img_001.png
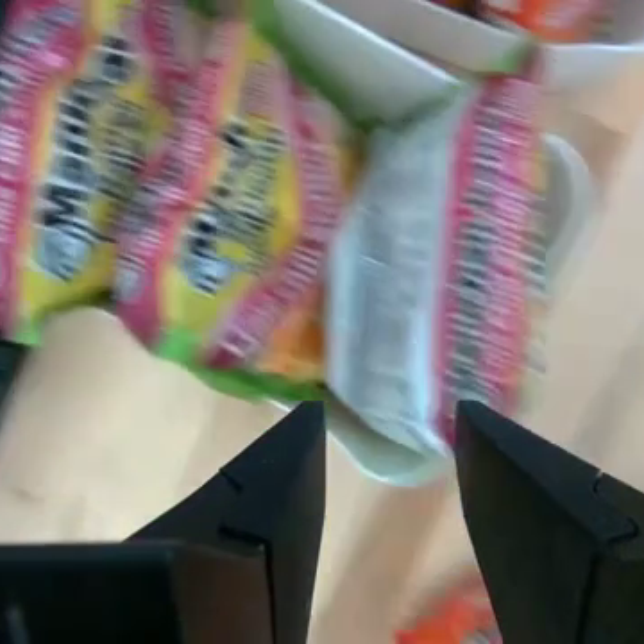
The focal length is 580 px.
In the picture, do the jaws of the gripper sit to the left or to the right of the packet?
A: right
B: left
B
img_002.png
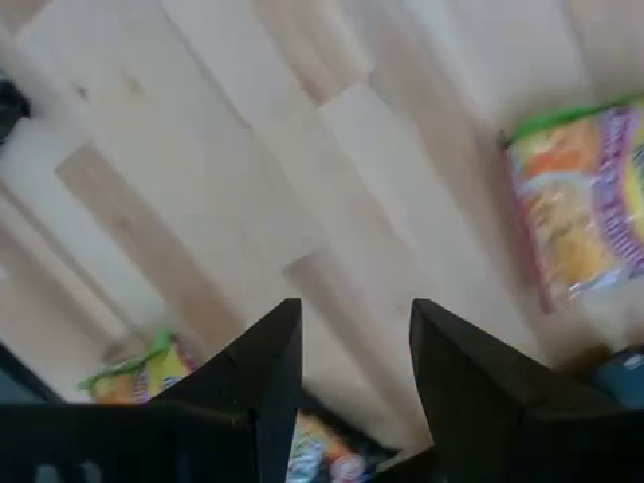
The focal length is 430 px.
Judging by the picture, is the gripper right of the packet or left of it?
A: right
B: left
B
